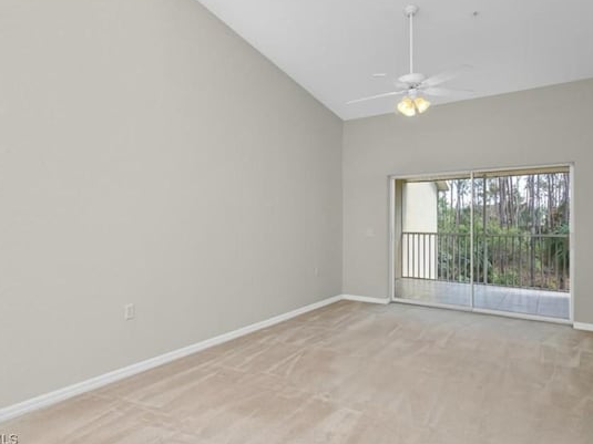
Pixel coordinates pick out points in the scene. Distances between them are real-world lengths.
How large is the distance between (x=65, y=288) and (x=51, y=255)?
0.90ft

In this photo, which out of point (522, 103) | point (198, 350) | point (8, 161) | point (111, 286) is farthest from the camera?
point (522, 103)

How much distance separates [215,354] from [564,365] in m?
3.30

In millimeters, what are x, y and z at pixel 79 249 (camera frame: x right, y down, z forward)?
(-1672, 213, 2861)

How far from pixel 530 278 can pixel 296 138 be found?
3.97 meters

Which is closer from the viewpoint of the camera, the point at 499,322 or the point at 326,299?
the point at 499,322

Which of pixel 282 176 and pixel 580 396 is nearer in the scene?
pixel 580 396

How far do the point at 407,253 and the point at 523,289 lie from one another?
1.76m

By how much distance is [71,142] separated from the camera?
280 centimetres

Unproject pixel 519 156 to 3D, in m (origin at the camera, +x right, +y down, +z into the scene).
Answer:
(2.99, -0.88, 4.98)

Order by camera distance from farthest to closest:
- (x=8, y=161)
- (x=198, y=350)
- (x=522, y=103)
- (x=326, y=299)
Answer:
(x=326, y=299) > (x=522, y=103) > (x=198, y=350) > (x=8, y=161)

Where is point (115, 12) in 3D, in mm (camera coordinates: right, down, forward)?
(-1512, -1754, 3094)

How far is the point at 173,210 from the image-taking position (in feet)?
11.8

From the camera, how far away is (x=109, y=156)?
3.05m

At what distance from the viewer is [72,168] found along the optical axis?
2809 mm

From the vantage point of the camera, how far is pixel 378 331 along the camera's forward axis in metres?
4.53

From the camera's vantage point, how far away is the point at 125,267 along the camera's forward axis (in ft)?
10.5

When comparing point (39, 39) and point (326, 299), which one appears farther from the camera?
point (326, 299)

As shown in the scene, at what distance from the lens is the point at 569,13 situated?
3492 mm

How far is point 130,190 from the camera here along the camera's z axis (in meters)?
3.21

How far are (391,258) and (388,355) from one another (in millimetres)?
2571

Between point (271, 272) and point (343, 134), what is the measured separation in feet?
9.58

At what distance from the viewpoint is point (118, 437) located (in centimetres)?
227
